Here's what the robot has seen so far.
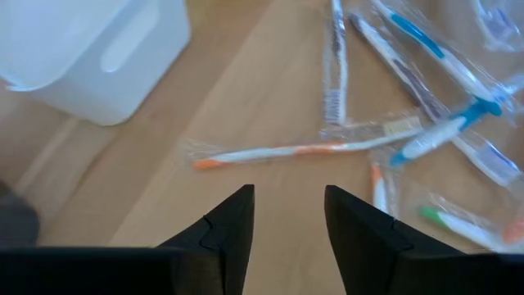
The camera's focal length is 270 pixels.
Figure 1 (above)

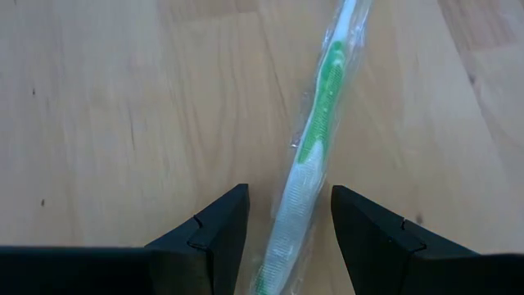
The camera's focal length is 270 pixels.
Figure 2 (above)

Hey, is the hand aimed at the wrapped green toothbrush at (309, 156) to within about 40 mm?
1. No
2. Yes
2
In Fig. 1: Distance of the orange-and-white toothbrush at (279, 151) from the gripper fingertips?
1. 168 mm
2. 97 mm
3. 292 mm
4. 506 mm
2
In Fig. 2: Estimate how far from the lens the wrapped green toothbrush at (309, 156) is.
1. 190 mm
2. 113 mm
2
